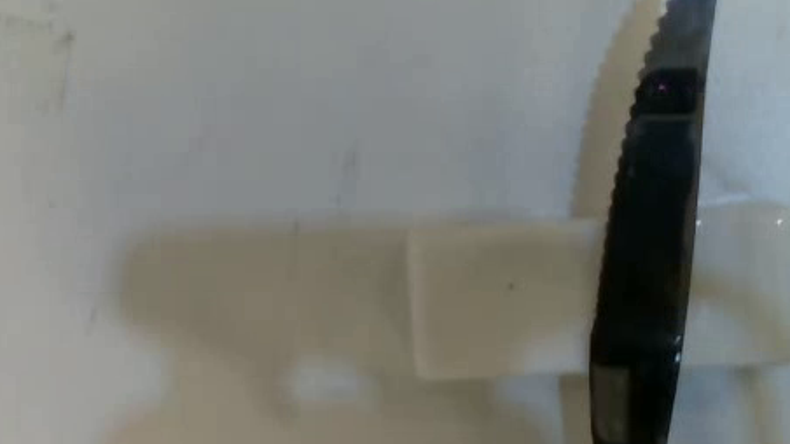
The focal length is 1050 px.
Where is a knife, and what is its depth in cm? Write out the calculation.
Pixel: (645, 280)
Edge pixels: (595, 308), (685, 319)
Size in the image = √((685 - 595)² + (319 - 308)²) = 91 px
Real size ≈ 1.7 cm
Depth = focal length × real size / size in the image = 1050 × 1.7 / 91 = 19.6 cm
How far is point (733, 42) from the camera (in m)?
0.21
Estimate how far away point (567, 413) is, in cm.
22.9
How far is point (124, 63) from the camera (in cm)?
23.5
